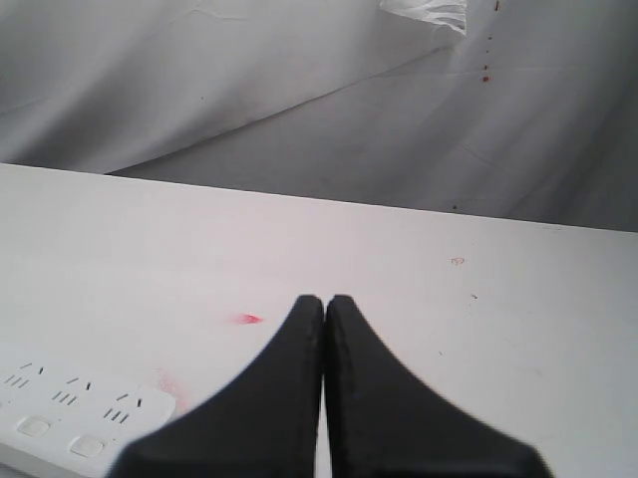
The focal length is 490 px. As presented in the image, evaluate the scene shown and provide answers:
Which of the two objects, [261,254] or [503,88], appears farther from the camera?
[503,88]

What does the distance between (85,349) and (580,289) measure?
0.48 metres

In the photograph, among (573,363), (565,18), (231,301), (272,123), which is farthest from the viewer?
(272,123)

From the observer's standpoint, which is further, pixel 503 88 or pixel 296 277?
pixel 503 88

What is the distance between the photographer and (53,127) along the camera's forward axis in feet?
3.36

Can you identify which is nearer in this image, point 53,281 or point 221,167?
point 53,281

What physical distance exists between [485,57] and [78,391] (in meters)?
0.82

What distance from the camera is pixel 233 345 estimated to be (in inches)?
16.38

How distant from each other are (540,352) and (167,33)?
0.82 m

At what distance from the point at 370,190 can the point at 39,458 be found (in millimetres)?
787

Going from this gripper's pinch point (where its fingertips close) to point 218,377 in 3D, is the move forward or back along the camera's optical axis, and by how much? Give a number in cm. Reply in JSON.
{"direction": "forward", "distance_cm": 26.0}

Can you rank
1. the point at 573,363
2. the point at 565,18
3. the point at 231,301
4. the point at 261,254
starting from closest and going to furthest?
the point at 573,363 → the point at 231,301 → the point at 261,254 → the point at 565,18

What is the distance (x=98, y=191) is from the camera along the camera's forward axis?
0.71m

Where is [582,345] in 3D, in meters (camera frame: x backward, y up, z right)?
(-0.434, -0.110, 0.232)

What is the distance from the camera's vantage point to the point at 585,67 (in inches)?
33.47

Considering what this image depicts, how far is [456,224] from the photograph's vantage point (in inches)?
25.40

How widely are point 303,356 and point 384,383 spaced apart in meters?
0.02

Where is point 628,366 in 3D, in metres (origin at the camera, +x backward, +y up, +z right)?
(-0.411, -0.123, 0.258)

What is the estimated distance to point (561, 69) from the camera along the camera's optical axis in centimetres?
86.0

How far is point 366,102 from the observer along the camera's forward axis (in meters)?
0.94

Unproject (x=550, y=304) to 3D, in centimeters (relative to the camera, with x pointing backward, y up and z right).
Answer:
(-48.9, -8.4, 23.0)

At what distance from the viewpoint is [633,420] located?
35.9cm

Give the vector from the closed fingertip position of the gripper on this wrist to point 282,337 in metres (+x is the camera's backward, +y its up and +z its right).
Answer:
(0.027, 0.011, -0.008)

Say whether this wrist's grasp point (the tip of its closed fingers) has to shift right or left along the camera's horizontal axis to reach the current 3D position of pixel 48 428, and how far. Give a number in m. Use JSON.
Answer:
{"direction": "left", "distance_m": 0.165}

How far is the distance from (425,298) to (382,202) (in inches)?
21.23

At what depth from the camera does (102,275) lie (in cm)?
51.0

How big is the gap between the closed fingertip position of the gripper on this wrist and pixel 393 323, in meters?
0.34
